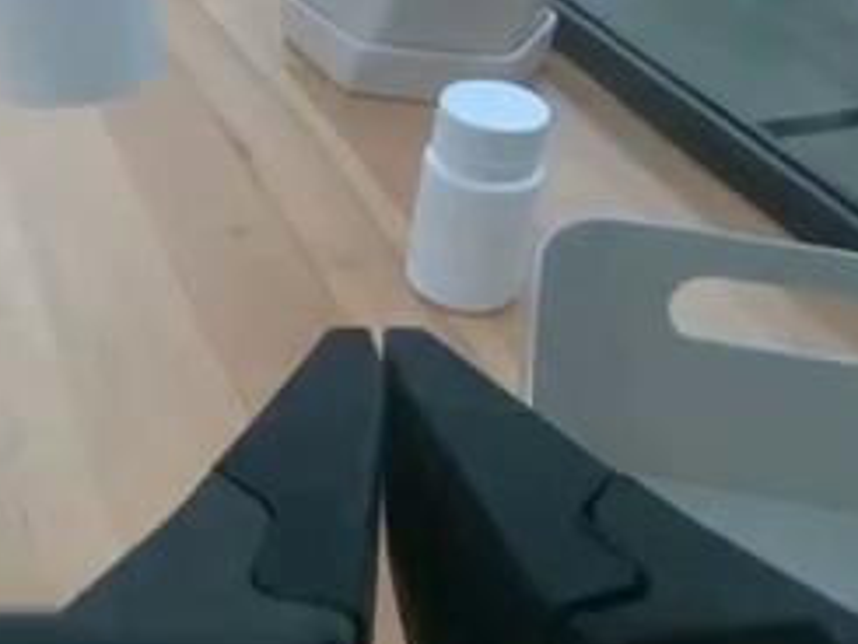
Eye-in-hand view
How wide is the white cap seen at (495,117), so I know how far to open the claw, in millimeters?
35 millimeters

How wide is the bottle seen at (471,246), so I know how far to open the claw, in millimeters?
38 millimeters

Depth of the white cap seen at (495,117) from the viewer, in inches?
14.3 inches

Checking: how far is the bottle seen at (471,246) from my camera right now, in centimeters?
37.9 centimeters

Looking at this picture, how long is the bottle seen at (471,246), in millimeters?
78 millimeters

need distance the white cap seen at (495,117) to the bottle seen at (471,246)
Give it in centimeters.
4.5 centimeters

